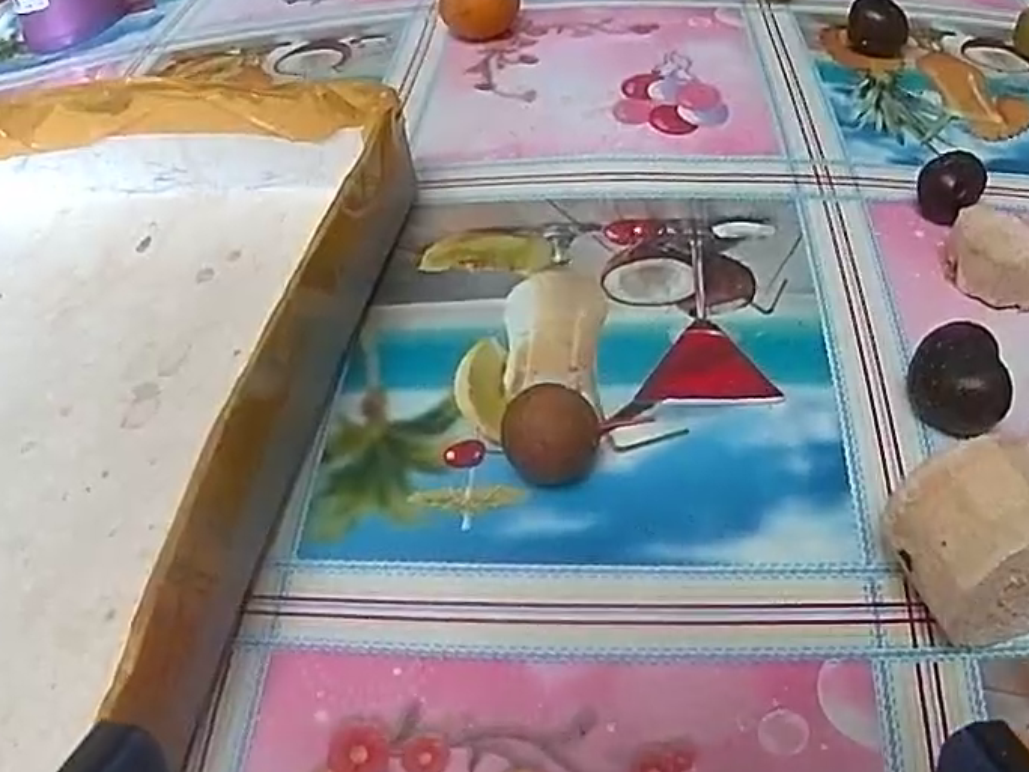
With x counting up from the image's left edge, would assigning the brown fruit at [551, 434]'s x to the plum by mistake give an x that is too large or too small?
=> too small
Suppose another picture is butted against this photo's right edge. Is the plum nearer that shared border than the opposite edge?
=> yes
